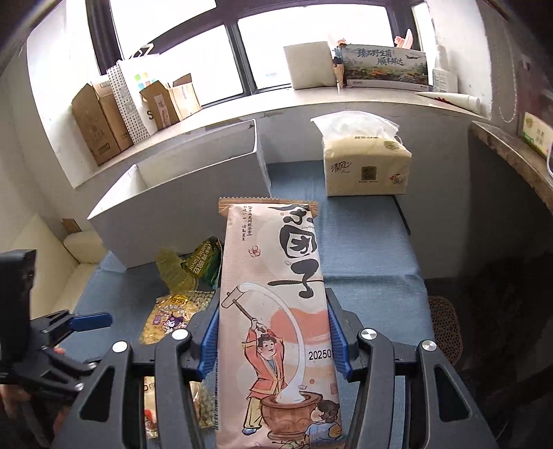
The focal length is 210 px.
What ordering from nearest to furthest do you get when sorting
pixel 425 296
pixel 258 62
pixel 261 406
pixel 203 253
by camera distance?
pixel 261 406 → pixel 425 296 → pixel 203 253 → pixel 258 62

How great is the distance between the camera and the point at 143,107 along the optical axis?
63.9cm

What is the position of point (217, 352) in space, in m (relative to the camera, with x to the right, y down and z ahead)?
(-0.026, 0.052, 0.086)

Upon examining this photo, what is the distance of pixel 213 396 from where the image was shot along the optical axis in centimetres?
15.6

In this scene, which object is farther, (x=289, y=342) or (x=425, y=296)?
(x=425, y=296)

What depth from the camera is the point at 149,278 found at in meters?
0.292

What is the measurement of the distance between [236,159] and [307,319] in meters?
0.186

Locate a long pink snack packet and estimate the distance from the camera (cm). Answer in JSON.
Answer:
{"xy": [276, 311], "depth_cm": 9.9}

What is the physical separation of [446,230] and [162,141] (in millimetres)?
837

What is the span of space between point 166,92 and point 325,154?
749 mm

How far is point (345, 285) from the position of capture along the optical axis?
21.6 centimetres

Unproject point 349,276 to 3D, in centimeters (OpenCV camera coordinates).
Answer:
(8.5, 4.1, 22.2)

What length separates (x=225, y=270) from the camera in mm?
110

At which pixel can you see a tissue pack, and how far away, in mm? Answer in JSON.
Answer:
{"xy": [365, 163], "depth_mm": 273}

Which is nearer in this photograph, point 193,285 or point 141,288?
point 193,285

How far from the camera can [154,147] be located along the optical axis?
18.31 inches

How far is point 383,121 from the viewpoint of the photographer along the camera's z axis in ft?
0.763

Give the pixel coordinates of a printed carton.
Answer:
(384, 66)

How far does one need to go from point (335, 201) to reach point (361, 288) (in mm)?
159

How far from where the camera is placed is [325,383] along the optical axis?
7.6cm
